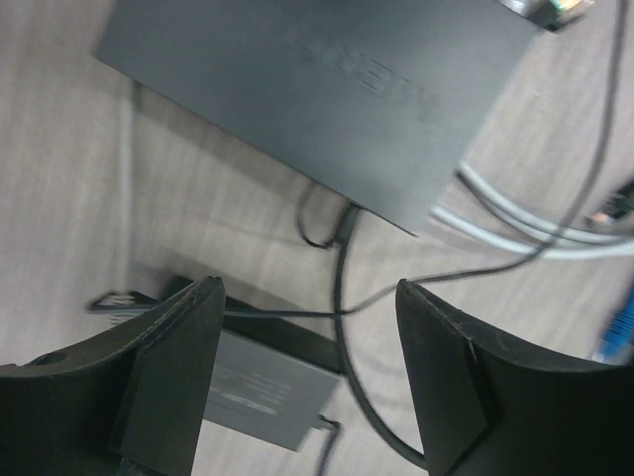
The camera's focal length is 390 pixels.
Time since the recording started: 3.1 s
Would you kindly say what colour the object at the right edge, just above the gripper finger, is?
It is blue.
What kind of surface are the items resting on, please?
A flat, greyish wood-like surface.
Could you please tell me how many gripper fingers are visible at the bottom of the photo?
There are two gripper fingers.
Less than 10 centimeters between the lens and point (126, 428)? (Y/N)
Y
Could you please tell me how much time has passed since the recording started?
3.1 seconds
